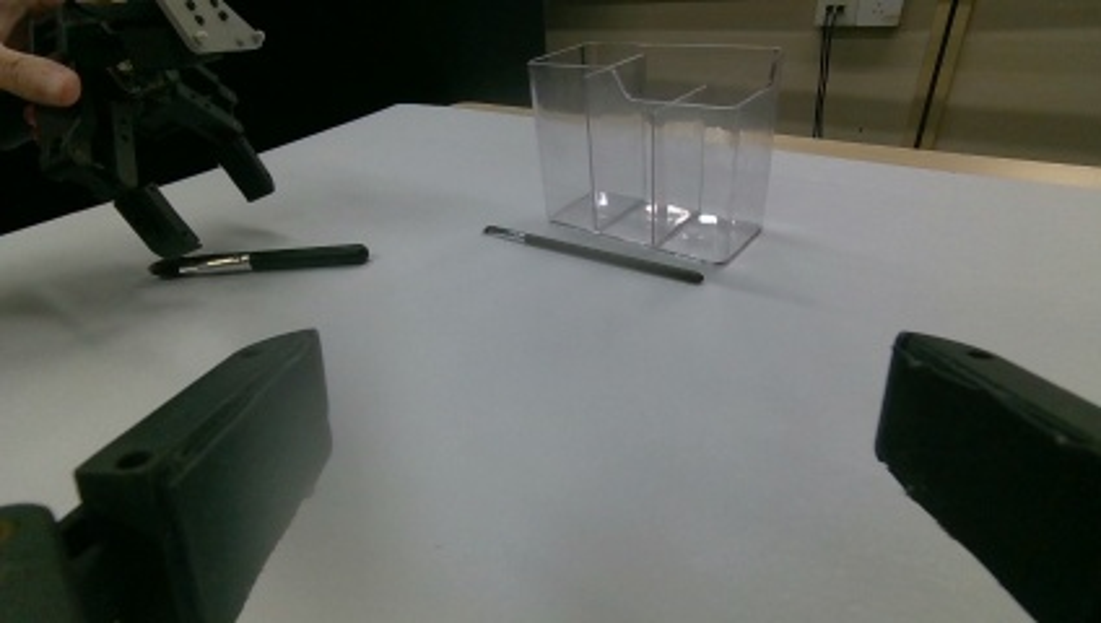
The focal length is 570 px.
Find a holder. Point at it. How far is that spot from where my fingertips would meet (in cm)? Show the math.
Where the fingertips would meet: pixel (594, 343), depth ≈ 11.2 cm
Holder: pixel (655, 112), depth ≈ 28.1 cm
Forward = object depth - fingertip depth = 28.1 - 11.2 = 16.9 cm
Right of the fingertips ≈ 4.4 cm
Down from the fingertips ≈ -10.5 cm
Distance = sqrt(forward^2 + right^2 + down^2) = sqrt(16.9^2 + 4.4^2 + (-10.5)^2) = 20.4 cm
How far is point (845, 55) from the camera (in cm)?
129.7
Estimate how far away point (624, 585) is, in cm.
16.5
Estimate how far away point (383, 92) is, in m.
1.04
